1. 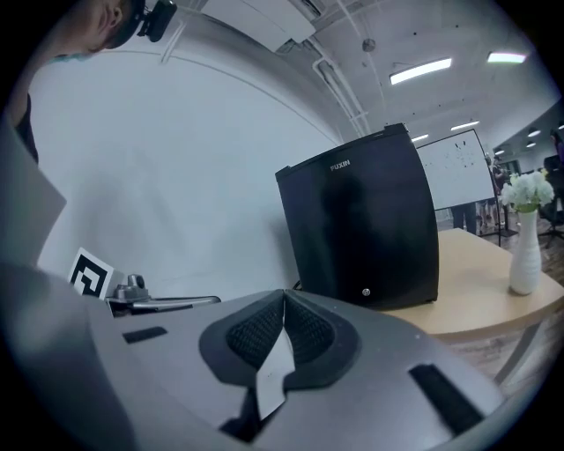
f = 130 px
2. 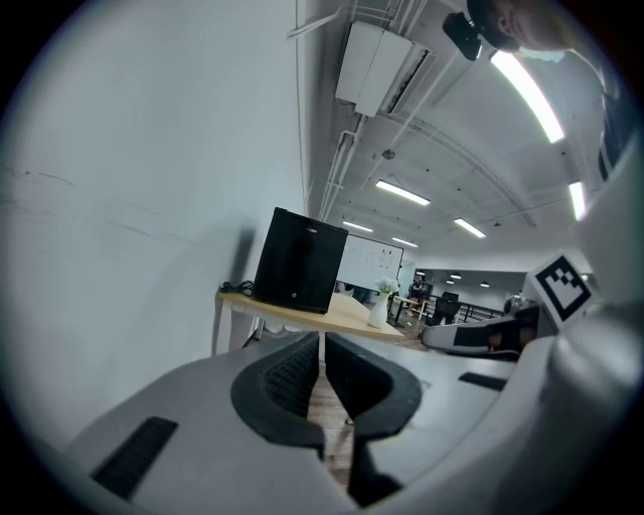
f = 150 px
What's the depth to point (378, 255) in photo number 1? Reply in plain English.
Approximately 0.30 meters.
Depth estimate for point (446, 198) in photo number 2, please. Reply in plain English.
I'd say 3.52 meters.
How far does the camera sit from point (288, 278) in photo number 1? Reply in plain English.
Depth: 0.66 meters.
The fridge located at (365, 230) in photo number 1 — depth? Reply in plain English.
Maybe 0.31 meters.
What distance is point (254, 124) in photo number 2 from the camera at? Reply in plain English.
That's 0.55 meters.
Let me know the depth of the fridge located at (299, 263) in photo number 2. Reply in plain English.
The fridge located at (299, 263) in photo number 2 sits about 0.78 meters away.
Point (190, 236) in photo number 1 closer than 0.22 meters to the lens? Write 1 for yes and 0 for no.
0
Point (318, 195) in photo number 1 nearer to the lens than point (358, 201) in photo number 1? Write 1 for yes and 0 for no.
0
